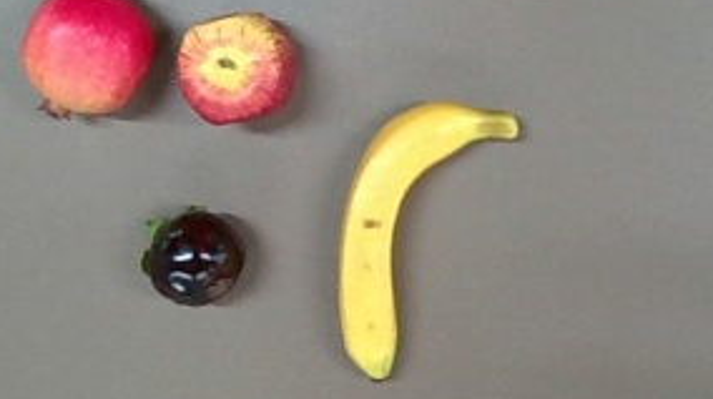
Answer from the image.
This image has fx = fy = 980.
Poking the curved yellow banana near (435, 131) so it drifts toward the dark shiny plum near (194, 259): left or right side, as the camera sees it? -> right
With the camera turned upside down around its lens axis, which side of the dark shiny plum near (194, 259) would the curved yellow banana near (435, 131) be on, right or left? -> left
